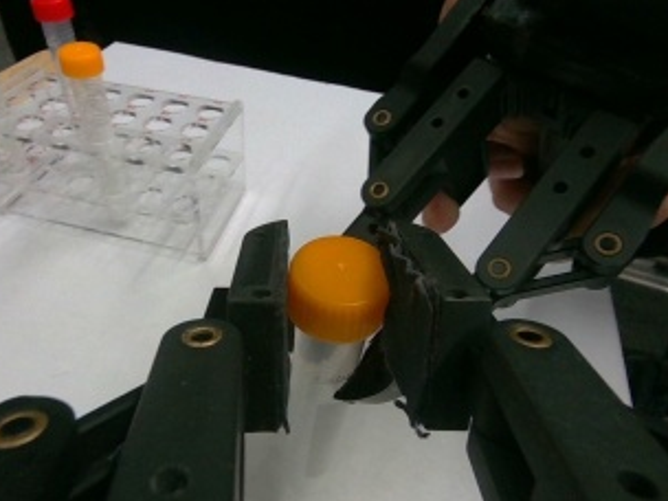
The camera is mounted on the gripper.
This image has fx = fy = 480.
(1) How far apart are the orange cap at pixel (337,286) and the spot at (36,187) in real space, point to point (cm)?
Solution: 28.3
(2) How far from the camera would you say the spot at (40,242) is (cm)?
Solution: 29.5
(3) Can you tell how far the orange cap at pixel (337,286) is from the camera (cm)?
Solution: 9.1
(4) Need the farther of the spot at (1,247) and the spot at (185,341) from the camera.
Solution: spot at (1,247)
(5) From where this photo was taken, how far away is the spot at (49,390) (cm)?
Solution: 22.7
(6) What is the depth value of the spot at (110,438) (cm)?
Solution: 6.4
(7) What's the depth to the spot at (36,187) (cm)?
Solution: 29.2
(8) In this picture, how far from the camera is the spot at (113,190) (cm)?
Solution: 28.0
